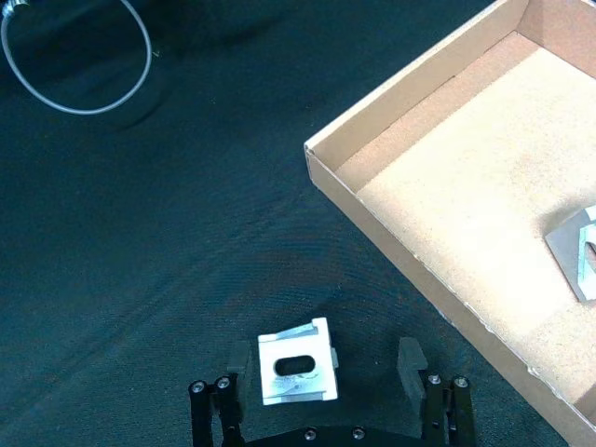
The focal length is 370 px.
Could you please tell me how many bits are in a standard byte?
Eight bits.
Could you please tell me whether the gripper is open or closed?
It is open.
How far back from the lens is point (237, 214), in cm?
24.0 cm
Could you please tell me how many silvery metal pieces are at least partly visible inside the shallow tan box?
Just one.
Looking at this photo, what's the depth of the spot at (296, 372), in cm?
19.6 cm
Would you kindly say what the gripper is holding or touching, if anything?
It does not appear to be holding anything, though a silvery metal piece with a slot sits between its fingers.
